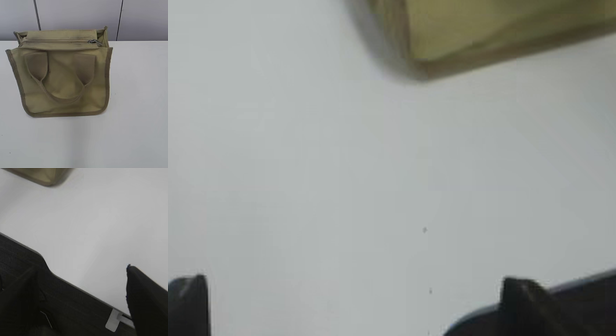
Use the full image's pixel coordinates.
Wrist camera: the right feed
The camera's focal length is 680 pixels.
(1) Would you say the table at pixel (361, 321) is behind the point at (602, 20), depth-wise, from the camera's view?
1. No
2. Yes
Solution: 1.
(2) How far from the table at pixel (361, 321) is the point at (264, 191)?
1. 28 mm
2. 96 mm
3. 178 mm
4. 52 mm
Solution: 2.
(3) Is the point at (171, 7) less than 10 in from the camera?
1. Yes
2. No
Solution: 2.
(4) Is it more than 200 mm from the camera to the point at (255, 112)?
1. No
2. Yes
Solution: 2.
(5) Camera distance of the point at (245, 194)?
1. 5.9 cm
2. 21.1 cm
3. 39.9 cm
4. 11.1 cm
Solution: 3.
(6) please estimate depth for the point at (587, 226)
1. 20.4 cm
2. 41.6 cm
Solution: 2.
